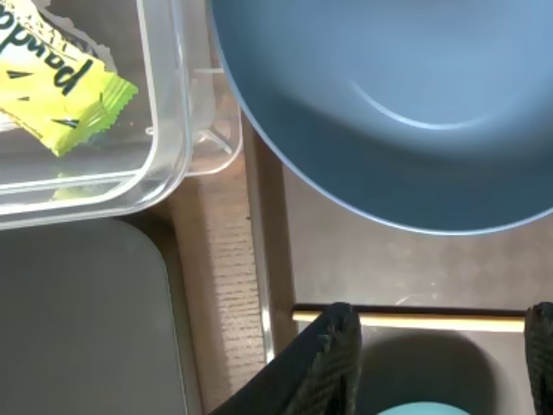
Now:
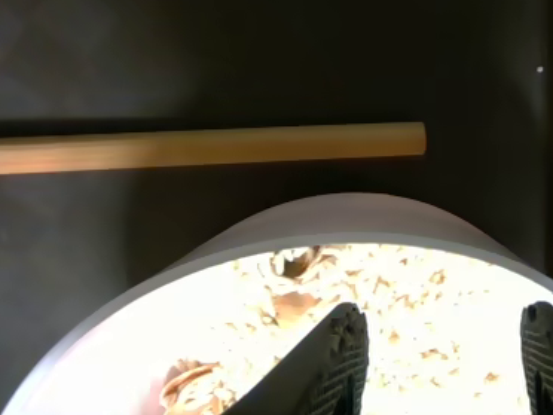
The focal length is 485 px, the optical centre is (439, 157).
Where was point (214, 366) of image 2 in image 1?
out of view
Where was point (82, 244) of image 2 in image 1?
out of view
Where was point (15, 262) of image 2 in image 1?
out of view
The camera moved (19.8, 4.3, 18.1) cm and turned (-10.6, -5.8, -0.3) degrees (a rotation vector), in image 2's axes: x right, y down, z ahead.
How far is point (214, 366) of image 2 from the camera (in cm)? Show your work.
Same point in image 1: out of view, so can't triangulate
Depth ≈ 11.6 cm
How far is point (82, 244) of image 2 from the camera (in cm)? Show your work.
Same point in image 1: out of view, so can't triangulate
Depth ≈ 11.4 cm
